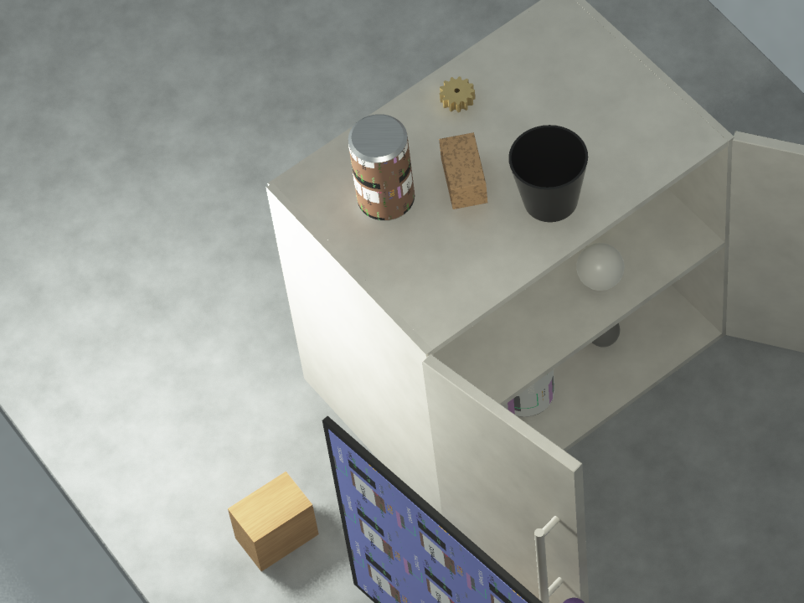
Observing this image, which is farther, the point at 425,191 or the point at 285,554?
the point at 285,554

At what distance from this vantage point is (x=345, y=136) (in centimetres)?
337.4

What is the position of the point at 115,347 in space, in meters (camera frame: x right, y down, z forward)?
(-0.369, 0.059, 3.745)

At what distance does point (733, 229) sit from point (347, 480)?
2.102ft

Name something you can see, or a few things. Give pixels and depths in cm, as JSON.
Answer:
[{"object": "box", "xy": [463, 171], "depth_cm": 328.5}, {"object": "cup", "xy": [548, 171], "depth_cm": 330.8}]

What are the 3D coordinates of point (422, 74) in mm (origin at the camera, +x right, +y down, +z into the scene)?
(28, -307, 3946)

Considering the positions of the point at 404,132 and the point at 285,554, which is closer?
the point at 404,132

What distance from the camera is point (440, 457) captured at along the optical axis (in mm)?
3365

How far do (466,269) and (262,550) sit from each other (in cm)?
48.7

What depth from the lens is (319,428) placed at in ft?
11.994

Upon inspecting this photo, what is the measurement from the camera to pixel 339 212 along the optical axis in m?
3.316

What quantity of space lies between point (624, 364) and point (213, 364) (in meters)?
0.523

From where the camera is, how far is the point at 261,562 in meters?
3.535

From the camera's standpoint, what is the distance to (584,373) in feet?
12.005

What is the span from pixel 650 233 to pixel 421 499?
0.657 metres

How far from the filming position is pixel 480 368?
343.2 centimetres

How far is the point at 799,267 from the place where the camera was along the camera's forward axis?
11.495 ft
